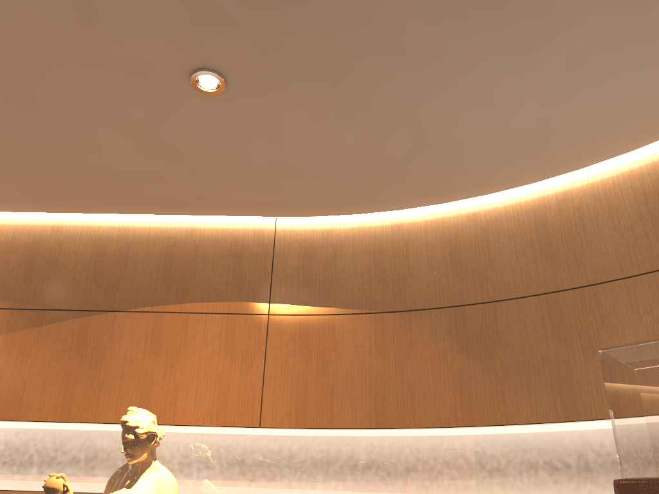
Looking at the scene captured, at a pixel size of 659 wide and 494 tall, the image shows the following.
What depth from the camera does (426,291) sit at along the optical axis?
149 inches

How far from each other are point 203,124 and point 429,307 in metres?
1.82

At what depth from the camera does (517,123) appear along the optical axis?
311cm

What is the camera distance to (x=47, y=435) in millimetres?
3581

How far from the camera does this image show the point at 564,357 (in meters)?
3.22

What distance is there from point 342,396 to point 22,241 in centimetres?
260

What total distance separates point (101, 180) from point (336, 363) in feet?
6.41

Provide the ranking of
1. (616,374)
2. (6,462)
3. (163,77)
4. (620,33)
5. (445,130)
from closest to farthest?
(616,374) < (620,33) < (163,77) < (445,130) < (6,462)

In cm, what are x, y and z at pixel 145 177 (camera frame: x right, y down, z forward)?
(-120, -45, 371)

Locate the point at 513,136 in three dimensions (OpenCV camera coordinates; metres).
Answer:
(1.04, -0.62, 3.22)

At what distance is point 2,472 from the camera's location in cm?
349

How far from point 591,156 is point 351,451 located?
227cm

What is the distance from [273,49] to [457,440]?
2.37m

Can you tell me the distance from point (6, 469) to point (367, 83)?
3.14 meters

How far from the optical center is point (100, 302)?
3.96 metres

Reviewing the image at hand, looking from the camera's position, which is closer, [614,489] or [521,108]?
[614,489]

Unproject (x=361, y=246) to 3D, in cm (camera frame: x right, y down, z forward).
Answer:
(23, -1, 406)

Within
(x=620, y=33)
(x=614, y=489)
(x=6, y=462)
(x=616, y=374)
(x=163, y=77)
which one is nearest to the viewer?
(x=614, y=489)

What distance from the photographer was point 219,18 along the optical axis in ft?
8.28

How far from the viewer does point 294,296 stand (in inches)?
156

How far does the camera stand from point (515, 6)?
242 cm

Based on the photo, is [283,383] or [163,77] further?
[283,383]

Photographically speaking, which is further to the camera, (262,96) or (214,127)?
(214,127)
